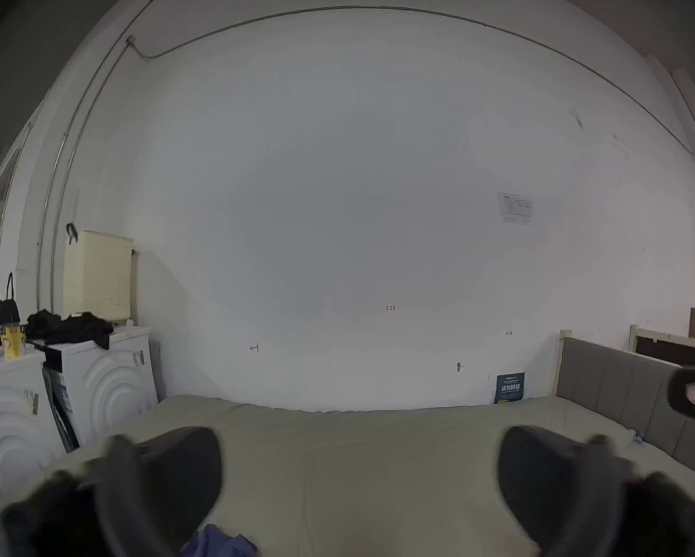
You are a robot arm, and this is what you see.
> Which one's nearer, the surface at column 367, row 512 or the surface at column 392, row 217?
the surface at column 367, row 512
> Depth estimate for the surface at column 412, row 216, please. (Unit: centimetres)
about 114.6 cm
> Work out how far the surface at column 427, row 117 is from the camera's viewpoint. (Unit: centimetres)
about 117.0 cm
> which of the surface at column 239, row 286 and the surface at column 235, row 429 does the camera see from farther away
the surface at column 239, row 286
